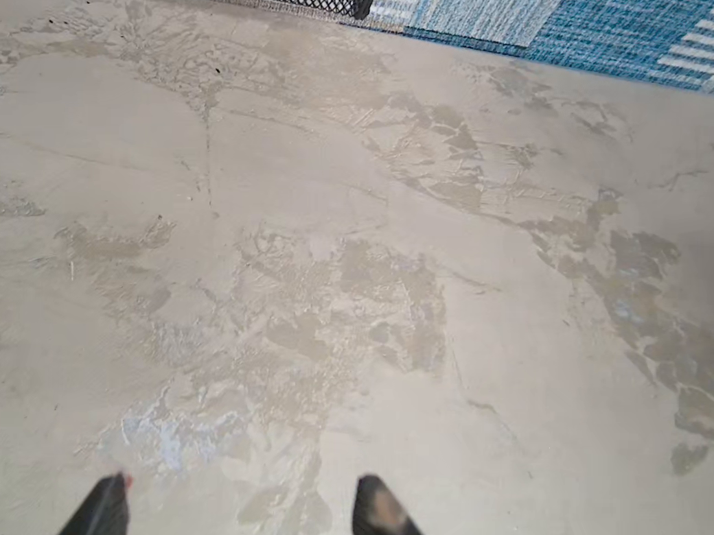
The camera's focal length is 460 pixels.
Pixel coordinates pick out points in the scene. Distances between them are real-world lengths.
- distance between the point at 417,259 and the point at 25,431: 10.3in.
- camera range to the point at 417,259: 13.6in.
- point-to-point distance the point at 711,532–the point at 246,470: 10.8in.
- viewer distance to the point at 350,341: 11.7in.
